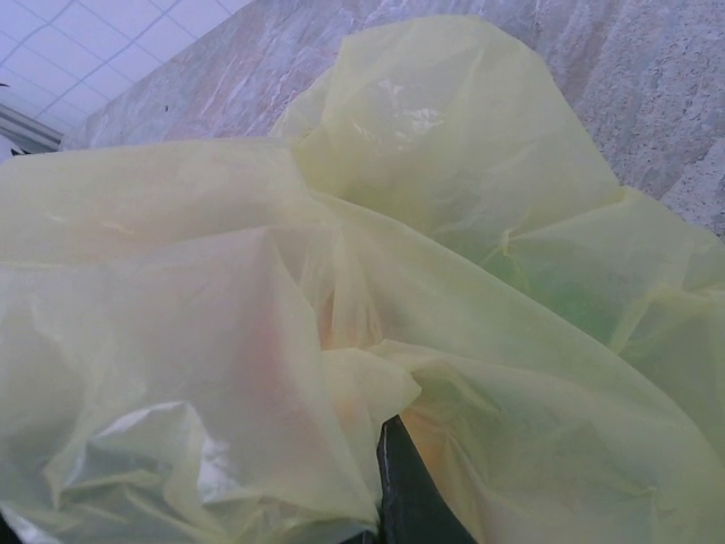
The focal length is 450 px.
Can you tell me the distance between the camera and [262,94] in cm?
40.8

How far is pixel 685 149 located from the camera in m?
0.187

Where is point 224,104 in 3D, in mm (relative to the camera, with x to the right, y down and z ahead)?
(-143, -169, 444)

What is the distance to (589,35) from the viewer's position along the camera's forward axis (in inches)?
9.06

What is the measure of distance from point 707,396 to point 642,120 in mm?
123

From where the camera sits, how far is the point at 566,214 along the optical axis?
0.589 ft

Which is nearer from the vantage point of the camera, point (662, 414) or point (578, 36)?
point (662, 414)

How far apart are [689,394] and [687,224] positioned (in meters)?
0.068

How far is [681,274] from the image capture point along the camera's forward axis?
165 mm

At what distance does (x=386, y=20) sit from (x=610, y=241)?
254mm

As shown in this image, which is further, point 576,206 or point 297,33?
point 297,33

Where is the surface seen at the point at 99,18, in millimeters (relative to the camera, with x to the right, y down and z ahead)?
(-334, -317, 547)

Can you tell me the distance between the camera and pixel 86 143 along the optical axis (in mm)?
671

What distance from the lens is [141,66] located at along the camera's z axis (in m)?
0.616

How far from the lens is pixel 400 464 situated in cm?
6.6

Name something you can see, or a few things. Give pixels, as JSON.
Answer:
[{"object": "bag", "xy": [340, 283]}]

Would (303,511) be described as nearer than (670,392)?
Yes

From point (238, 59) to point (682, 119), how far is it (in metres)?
0.410
